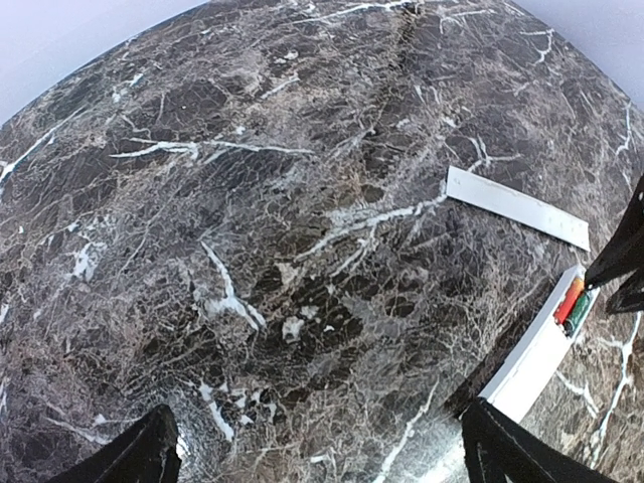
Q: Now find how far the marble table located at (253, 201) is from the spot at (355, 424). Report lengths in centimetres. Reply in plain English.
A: They're about 16.2 centimeters apart.
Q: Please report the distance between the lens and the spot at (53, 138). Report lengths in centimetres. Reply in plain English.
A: The camera is 25.8 centimeters from the spot at (53, 138).
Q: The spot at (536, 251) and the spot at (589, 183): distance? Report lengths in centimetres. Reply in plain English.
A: My estimate is 12.7 centimeters.
